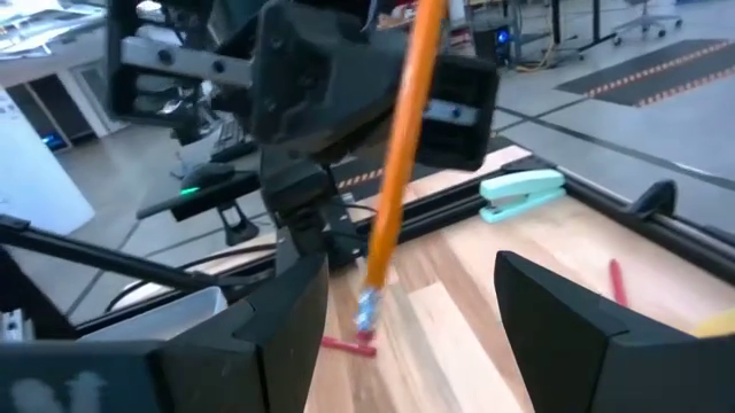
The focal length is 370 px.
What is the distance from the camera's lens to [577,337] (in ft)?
0.23

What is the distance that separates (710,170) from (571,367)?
2.42 m

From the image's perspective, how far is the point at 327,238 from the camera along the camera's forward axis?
0.52 m

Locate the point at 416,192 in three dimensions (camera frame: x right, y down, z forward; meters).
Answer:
(0.073, -0.028, 0.640)

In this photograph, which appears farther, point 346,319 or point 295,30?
point 346,319

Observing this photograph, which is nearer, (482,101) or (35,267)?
(482,101)

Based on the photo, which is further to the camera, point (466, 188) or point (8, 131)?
point (8, 131)

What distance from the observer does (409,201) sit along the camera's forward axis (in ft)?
2.02

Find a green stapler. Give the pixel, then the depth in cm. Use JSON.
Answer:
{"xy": [523, 189], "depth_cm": 51.4}

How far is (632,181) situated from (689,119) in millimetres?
815

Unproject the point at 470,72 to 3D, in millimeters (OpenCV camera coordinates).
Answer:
(51, -72, 197)

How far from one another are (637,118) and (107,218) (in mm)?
4279

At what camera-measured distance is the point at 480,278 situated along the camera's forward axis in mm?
436

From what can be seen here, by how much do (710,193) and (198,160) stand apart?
214.5cm

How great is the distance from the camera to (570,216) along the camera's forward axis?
1.590 ft

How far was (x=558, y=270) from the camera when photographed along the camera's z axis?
1.351ft

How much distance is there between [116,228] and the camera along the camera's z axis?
118.21 inches

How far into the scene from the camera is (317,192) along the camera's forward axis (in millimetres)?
483
